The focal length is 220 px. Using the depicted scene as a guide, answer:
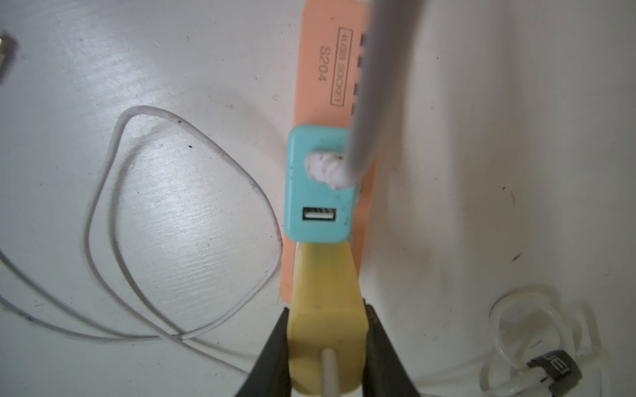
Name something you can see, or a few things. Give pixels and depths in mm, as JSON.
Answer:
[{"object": "orange power strip", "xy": [318, 51], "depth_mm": 106}, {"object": "teal adapter", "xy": [318, 192], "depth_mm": 95}, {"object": "yellow charger", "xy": [323, 274], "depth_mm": 87}]

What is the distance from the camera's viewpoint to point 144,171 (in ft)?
0.453

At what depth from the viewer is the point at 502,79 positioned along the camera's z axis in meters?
0.155

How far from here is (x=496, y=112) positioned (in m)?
0.160

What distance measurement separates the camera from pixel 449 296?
0.628 feet

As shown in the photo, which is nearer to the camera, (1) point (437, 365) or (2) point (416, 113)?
(2) point (416, 113)

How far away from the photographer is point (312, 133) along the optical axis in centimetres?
9.1

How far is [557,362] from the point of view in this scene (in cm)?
17.3

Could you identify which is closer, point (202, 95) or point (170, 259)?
point (202, 95)

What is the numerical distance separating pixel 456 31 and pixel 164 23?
17.6cm

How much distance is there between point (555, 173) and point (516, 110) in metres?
0.064

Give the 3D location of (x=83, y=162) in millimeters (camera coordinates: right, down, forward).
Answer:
(-143, -18, 133)

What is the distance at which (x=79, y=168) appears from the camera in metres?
0.133

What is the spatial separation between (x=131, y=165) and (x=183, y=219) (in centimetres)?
4.2

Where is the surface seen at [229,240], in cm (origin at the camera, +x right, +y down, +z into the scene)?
(-6.6, 3.0, 15.5)

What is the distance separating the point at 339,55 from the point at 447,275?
17.6 cm

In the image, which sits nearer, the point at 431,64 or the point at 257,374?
the point at 257,374

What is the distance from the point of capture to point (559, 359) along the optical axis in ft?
0.571
